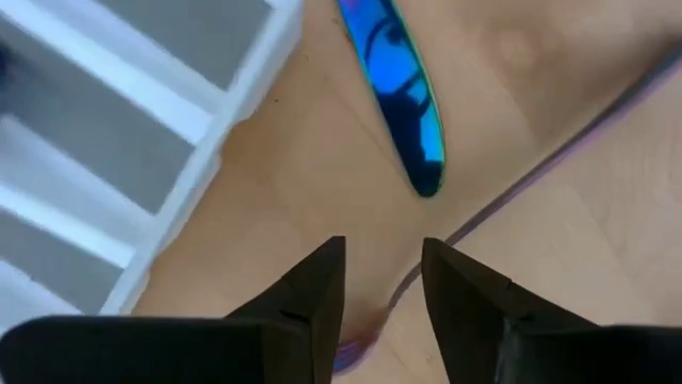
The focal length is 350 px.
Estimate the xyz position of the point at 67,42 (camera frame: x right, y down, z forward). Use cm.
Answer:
(-10.9, -6.1, 13.4)

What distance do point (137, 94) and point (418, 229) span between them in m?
0.124

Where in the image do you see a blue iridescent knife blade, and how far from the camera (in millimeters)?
[399, 91], 131 millimeters

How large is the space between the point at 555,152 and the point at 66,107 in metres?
0.198

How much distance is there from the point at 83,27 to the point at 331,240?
0.435 feet

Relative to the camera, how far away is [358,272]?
5.74 inches

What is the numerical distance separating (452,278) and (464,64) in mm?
88

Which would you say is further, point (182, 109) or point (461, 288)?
point (182, 109)

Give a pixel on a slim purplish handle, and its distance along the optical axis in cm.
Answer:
(544, 171), 13.5 cm

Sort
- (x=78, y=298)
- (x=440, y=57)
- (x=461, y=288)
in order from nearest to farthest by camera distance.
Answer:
(x=461, y=288), (x=440, y=57), (x=78, y=298)

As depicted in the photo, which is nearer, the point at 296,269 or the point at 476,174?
the point at 296,269

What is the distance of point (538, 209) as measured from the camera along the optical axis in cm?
13.7

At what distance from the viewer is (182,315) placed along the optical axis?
6.09 inches

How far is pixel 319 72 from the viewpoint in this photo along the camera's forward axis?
0.134 meters

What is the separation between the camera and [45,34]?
13.2 centimetres

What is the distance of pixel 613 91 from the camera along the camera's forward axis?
129 mm

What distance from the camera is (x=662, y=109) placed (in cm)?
12.8

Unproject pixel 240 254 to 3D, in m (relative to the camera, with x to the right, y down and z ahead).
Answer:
(-0.045, 0.025, 0.148)

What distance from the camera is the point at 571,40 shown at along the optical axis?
0.127 metres
